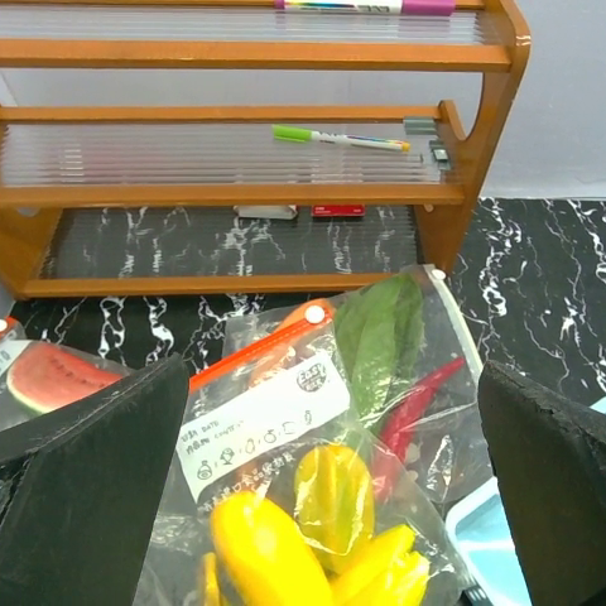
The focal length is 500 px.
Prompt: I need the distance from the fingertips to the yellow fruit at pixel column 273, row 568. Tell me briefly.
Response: The gap is 9.4 in.

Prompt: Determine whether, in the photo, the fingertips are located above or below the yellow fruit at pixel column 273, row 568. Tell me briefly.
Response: In the photo, the fingertips are above the yellow fruit at pixel column 273, row 568.

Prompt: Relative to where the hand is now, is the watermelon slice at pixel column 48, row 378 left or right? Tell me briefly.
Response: Left!

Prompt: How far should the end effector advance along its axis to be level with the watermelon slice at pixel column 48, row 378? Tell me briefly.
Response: About 6.3 in along the axis.

